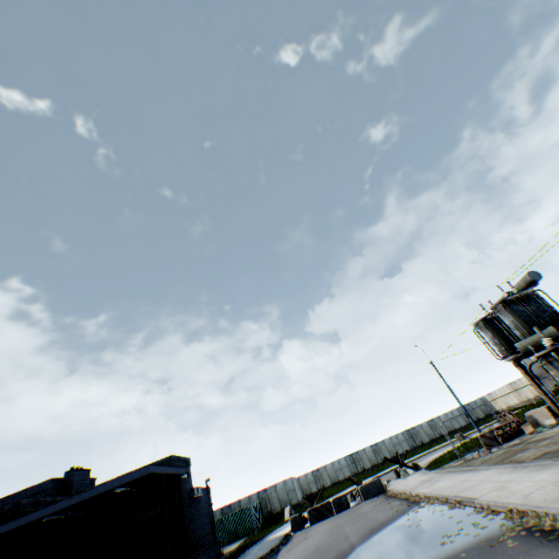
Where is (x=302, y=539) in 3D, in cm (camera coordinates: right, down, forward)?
(129, 1448, 1558)

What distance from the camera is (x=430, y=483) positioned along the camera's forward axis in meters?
14.2

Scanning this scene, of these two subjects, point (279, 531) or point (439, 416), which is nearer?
point (279, 531)

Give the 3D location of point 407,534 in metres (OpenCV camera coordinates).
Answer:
(4.08, 8.12, 8.91)

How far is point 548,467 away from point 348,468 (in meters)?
46.4

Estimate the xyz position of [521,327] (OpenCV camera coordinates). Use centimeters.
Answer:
(1382, 272, 1600)

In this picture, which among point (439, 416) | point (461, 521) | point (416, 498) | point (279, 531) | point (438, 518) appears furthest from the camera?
point (439, 416)

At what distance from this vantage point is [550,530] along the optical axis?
549 centimetres

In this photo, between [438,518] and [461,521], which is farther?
[438,518]

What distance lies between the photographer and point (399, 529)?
9711 mm

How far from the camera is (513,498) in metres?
7.32

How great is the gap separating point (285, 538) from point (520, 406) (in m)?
42.5

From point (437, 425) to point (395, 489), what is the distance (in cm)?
4004

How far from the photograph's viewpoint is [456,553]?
6250 millimetres

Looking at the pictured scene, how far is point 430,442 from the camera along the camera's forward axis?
1877 inches

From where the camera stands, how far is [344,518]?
643 inches

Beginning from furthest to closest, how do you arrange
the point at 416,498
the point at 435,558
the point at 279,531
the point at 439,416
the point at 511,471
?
the point at 439,416 > the point at 279,531 > the point at 416,498 > the point at 511,471 > the point at 435,558

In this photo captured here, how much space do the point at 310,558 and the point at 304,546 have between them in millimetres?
3337

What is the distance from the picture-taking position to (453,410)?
50031 mm

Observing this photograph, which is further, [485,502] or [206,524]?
[206,524]

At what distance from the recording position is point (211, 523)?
24.2 m

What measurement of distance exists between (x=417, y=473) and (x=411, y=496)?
22.6 feet

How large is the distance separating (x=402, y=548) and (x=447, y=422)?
5177 cm
